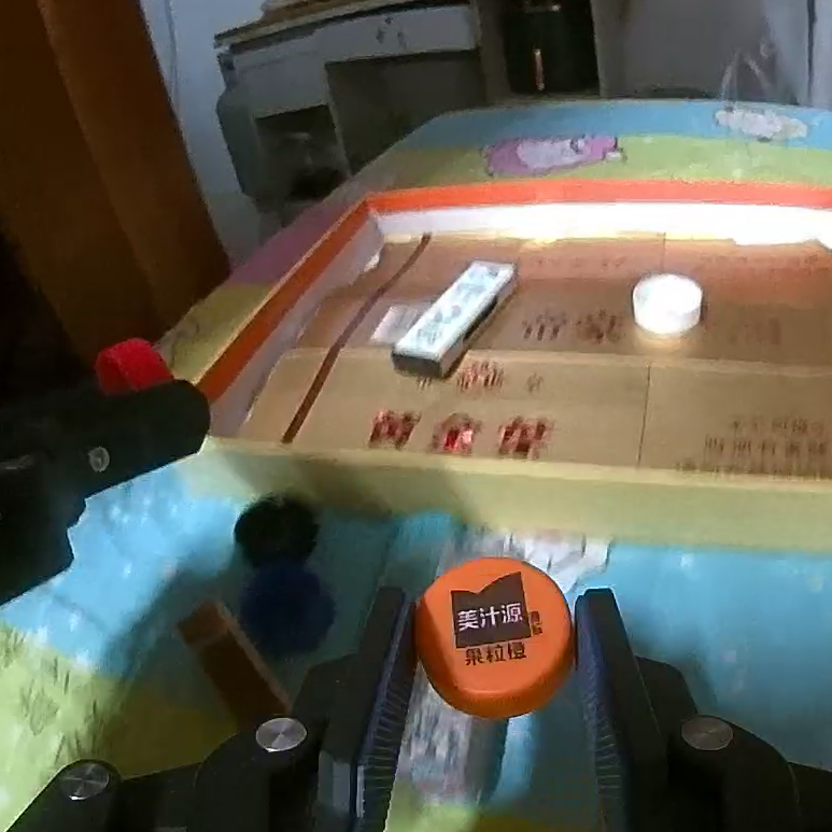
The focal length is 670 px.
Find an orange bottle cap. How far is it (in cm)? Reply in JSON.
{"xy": [491, 622], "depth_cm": 11.8}
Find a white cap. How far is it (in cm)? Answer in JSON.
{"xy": [664, 301], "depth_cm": 28.0}
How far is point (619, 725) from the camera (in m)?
0.082
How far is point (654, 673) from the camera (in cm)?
9.6
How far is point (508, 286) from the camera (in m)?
0.318
